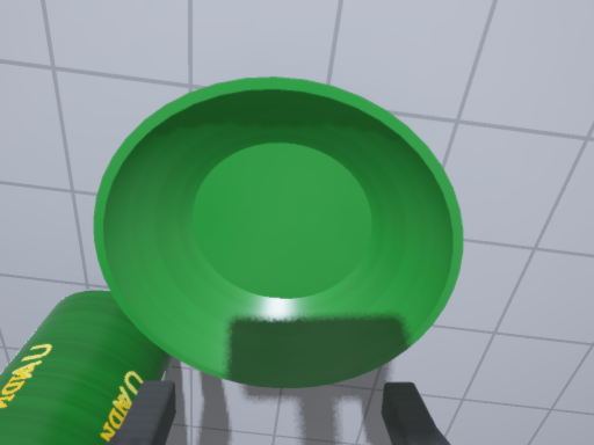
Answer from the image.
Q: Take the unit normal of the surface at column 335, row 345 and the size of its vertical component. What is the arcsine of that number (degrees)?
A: 43 degrees
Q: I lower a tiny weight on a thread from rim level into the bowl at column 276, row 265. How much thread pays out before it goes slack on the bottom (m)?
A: 0.022 m
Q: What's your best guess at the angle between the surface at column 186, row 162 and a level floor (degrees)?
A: 44 degrees
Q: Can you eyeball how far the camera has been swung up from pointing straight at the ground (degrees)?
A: 29 degrees
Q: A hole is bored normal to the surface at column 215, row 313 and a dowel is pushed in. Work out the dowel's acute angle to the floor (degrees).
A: 46 degrees
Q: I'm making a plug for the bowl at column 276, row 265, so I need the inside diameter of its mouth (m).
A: 0.105 m
